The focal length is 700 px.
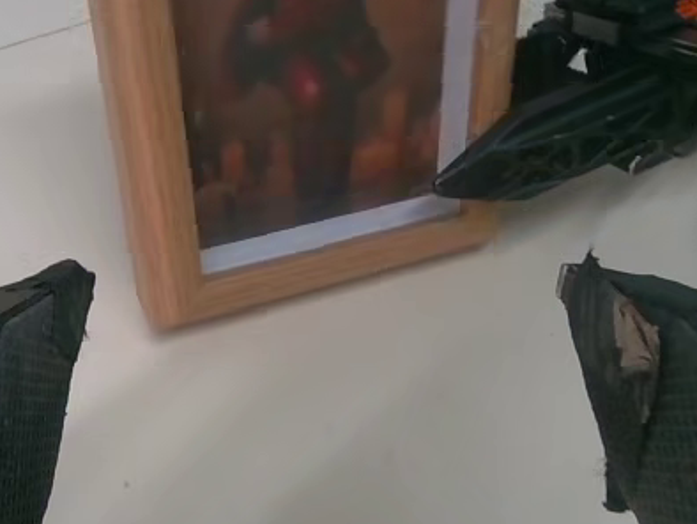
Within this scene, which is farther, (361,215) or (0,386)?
(361,215)

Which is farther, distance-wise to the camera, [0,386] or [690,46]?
[690,46]

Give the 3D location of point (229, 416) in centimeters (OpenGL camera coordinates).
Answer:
(-3.2, -4.2, -18.7)

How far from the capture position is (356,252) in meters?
0.211

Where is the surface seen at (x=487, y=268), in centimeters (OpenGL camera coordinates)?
(4.6, -0.2, -24.1)

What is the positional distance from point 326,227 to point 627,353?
0.422 ft

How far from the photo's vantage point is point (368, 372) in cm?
20.7

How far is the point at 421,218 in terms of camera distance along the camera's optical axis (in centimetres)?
21.9

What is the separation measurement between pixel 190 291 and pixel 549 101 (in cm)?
11.6

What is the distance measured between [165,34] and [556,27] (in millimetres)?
135

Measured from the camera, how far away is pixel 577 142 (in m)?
0.205

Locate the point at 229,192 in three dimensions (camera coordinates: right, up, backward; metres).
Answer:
(-0.033, 0.019, -0.188)

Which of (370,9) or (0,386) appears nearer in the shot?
(0,386)

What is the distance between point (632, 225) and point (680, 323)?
0.196m

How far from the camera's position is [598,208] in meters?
0.264

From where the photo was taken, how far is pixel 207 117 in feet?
0.571

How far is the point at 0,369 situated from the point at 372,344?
0.151 m

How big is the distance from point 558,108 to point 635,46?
0.032 m

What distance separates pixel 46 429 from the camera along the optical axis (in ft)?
0.274

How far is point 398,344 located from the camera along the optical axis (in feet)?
0.706

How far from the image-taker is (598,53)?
0.224 meters
